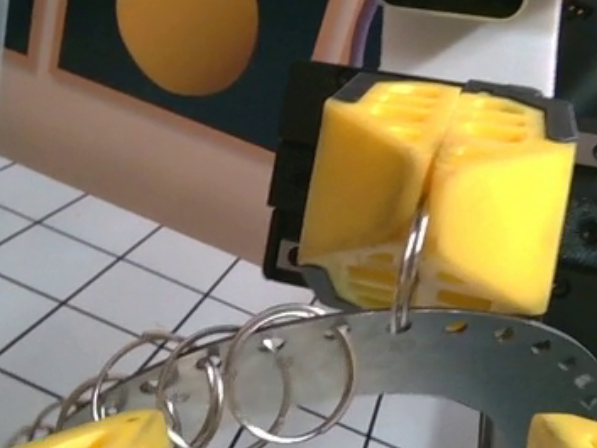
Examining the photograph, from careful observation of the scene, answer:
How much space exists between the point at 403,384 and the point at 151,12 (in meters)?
0.736

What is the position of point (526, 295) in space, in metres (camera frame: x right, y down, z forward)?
(0.041, 0.013, 0.119)

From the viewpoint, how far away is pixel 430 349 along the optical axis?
0.419ft

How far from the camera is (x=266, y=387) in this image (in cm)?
13.0

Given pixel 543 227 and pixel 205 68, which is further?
pixel 205 68

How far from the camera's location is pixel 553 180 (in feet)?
0.390

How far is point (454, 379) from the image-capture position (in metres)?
0.132

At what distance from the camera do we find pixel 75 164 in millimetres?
882

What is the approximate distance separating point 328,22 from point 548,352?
647 millimetres

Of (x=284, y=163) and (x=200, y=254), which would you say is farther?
(x=200, y=254)

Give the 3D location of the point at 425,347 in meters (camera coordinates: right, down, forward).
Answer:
(0.024, 0.024, 0.128)

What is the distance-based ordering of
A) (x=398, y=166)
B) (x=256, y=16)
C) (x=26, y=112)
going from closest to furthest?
1. (x=398, y=166)
2. (x=256, y=16)
3. (x=26, y=112)

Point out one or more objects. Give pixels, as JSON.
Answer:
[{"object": "flat perforated silvery keyring", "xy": [511, 359]}]

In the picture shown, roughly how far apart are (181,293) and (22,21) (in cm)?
41.8

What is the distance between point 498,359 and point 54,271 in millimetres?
601

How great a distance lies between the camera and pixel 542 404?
0.136 metres

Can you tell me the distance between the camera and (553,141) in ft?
0.407

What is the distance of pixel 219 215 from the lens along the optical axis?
842 millimetres
